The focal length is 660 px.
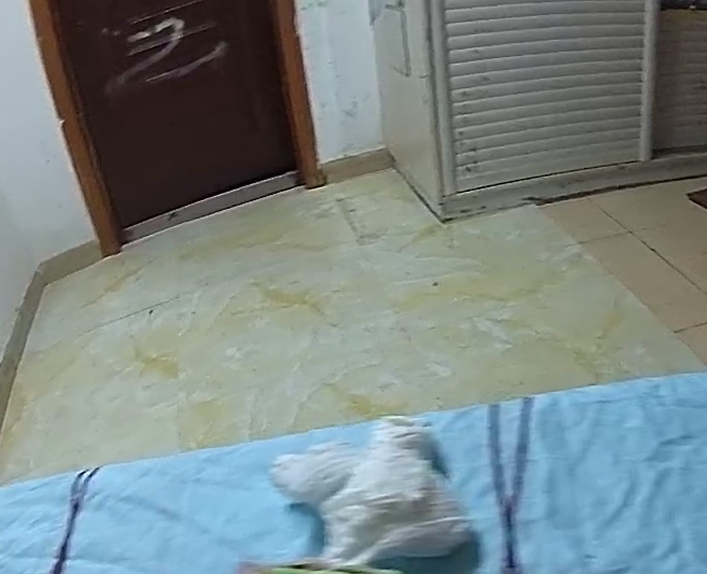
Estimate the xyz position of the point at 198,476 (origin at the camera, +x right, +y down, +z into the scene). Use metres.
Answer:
(-0.073, 0.081, 0.288)

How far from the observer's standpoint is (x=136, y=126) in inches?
94.11

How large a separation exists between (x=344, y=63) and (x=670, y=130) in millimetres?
1203

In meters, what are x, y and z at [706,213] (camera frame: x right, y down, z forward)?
(1.115, -0.290, 1.946)

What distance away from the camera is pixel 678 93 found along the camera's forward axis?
2087 millimetres

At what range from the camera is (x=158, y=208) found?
2560 millimetres

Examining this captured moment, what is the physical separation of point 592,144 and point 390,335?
39.95 inches

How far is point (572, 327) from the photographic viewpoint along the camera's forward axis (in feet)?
5.054

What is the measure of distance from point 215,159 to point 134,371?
1.038m

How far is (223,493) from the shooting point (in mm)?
275

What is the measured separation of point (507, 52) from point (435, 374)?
1030 millimetres

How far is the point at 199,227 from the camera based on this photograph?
8.184ft

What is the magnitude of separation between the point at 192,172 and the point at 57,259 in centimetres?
61.7

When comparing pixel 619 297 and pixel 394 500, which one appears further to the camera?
pixel 619 297

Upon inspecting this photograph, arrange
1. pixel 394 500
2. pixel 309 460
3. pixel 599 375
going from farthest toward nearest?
pixel 599 375 > pixel 309 460 > pixel 394 500

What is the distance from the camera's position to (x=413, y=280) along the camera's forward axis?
6.080 feet

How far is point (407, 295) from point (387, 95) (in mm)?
924

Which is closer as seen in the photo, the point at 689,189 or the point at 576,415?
the point at 576,415

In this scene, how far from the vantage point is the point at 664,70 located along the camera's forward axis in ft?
6.673

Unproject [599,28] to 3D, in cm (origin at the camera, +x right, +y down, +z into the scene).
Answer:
(69.6, -85.4, 188.8)

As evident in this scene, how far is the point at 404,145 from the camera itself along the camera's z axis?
2.316 m

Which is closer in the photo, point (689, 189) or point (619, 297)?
point (619, 297)

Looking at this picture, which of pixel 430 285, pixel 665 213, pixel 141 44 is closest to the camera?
pixel 430 285
